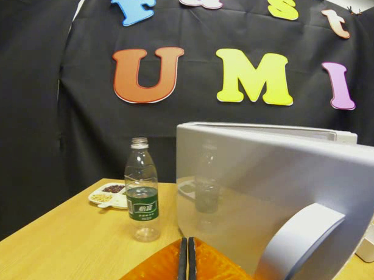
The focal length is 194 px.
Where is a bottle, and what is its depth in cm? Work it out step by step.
Position in the image: (142, 192)
Edge pixels: (124, 190), (158, 189)
Size in the image = sqrt((158 - 124)**2 + (190 - 189)**2) = 34 px
True size ~ 5.9 cm
Distance = focal length * true size / size in the image = 194 * 5.9 / 34 = 33.7 cm
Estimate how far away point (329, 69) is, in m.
0.69
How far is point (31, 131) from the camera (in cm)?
54.1
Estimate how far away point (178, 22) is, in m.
0.69
